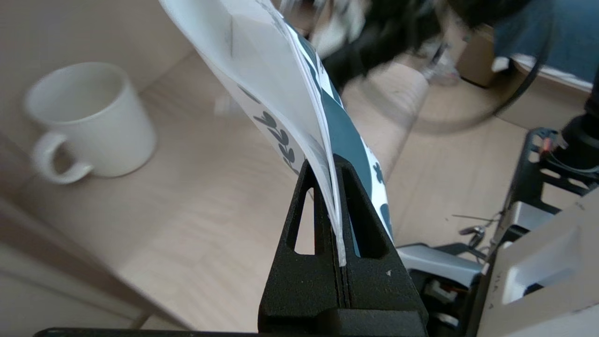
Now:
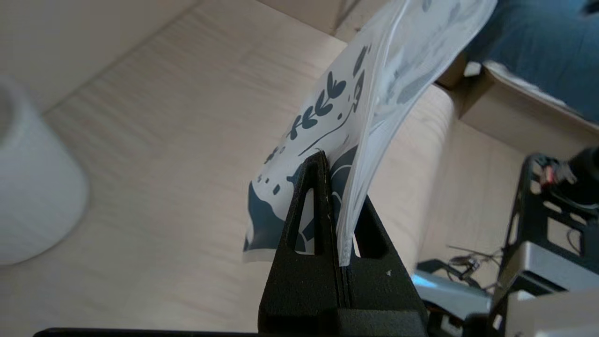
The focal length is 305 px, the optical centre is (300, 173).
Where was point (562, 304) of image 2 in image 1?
[528, 240]
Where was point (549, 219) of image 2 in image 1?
[545, 183]
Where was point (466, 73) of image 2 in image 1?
[494, 68]
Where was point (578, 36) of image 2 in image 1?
out of view
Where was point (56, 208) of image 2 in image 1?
[138, 146]
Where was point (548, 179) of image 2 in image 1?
[545, 148]
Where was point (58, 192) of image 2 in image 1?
[140, 136]
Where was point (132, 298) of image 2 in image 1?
[180, 198]
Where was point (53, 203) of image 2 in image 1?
[137, 141]
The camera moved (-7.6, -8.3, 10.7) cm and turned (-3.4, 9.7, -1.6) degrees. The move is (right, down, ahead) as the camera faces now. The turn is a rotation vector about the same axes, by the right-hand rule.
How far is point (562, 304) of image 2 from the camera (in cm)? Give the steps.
Same point in image 1: (528, 240)
Lens distortion: small
Corrected for the turn = (528, 240) rotated by (3.4, -9.7, 1.6) degrees = (453, 220)
Parallax in x = 453 - 562 = -109 px
Pixels from centre = 453 - 300 = 153 px
Depth = (focal length · move right - pixels from centre · move ahead) / parallax = (305 · (-7.6) - 153 · 10.7) / (-109) = (-2318 - 1637.1) / (-109) = -3955.1 / (-109) = 36.3 cm
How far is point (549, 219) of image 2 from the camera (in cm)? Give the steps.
Same point in image 1: (545, 183)
Lens distortion: small
Corrected for the turn = (545, 183) rotated by (3.4, -9.7, 1.6) degrees = (469, 170)
Parallax in x = 469 - 549 = -80 px
Pixels from centre = 469 - 300 = 169 px
Depth = (focal length · move right - pixels from centre · move ahead) / parallax = (305 · (-7.6) - 169 · 10.7) / (-80) = (-2318 - 1808.3) / (-80) = -4126.3 / (-80) = 51.6 cm
